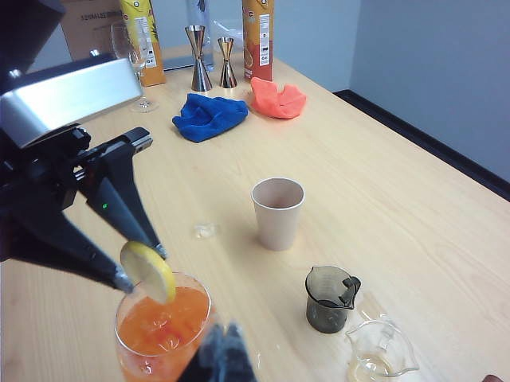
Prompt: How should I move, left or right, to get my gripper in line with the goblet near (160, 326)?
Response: left

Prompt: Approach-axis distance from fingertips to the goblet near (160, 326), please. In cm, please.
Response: 10.7

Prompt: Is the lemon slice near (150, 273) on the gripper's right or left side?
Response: left

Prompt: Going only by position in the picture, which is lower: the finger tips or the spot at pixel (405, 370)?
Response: the spot at pixel (405, 370)

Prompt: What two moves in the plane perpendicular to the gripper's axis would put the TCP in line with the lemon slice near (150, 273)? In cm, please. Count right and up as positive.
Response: -6.9, -9.9

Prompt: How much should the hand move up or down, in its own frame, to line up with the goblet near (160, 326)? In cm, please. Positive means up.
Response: -13.7

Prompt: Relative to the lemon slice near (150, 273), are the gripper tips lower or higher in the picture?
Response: lower

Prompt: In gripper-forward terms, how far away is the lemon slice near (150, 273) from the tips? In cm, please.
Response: 12.0

